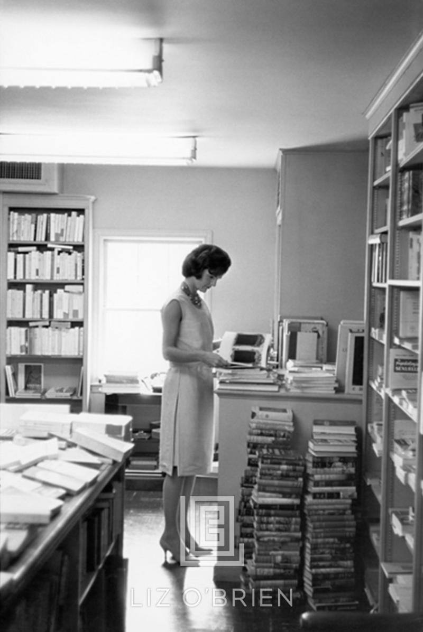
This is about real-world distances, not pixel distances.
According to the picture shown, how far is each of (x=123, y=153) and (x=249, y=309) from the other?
7.60ft

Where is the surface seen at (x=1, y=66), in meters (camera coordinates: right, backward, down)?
(-0.83, -3.02, -0.99)

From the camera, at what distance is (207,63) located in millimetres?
3477

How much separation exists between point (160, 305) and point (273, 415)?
3.20 meters

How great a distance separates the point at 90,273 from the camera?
260 inches

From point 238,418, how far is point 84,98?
1.96m

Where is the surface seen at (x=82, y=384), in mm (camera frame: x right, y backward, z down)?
(-1119, -6625, 595)

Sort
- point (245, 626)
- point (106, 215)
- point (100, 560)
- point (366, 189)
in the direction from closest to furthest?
point (100, 560) → point (245, 626) → point (366, 189) → point (106, 215)

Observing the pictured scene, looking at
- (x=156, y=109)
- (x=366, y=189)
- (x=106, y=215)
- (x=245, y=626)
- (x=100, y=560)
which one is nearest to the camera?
(x=100, y=560)

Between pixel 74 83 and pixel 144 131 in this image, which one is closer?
pixel 74 83

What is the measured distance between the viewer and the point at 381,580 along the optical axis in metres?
3.56

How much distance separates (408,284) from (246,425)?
1515mm

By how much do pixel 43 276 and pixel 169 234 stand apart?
1195 millimetres

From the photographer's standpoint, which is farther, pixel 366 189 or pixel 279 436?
pixel 366 189

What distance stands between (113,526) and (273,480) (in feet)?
3.94

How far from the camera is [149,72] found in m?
3.04

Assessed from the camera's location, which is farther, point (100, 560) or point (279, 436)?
point (279, 436)

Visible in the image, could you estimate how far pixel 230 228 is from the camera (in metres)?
6.97

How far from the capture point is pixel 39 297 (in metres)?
6.60

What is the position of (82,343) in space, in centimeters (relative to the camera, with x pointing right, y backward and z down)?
(-112, -662, 24)

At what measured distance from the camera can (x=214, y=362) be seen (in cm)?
423

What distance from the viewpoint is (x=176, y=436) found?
4285 mm

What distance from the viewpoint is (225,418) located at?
425 cm
